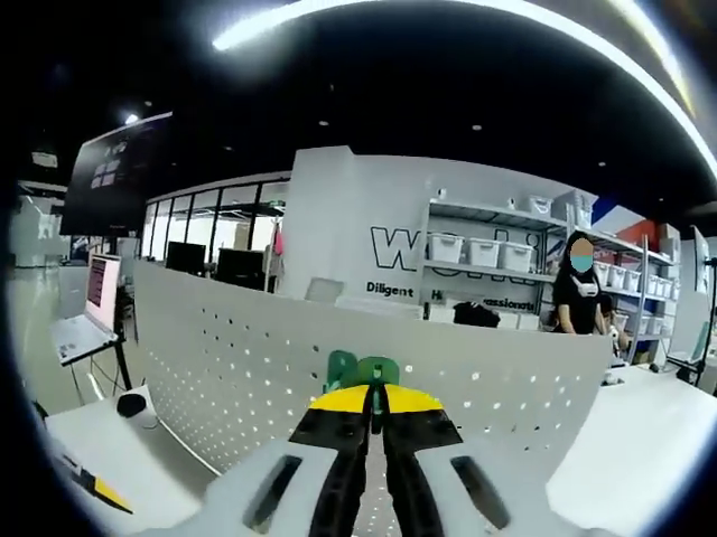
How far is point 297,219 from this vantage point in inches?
106.37

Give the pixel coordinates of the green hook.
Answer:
[361,369]

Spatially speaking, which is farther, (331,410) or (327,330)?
(327,330)

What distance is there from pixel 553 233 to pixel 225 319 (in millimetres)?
3031

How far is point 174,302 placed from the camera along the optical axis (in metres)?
0.240

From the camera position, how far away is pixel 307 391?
0.188m

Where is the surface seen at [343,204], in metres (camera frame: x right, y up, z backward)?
(-0.321, 0.809, -2.638)

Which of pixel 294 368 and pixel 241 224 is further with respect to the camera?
pixel 241 224

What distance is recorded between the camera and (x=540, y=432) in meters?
0.138

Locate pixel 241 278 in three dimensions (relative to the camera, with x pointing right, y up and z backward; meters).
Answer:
(-1.908, -0.055, -3.117)

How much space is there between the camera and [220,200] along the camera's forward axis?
3.750 meters

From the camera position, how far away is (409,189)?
260.0cm

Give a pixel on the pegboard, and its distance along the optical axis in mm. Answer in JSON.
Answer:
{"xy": [258, 369], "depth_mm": 201}

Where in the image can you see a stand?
(121, 364)

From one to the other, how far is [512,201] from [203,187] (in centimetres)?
531.2

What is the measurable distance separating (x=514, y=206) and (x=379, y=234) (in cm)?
150.0

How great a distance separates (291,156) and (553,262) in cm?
370.1

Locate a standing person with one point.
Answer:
[577,297]

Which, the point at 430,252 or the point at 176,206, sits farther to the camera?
the point at 176,206

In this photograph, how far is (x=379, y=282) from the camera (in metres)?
2.666

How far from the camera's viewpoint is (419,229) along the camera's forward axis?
258.9 cm
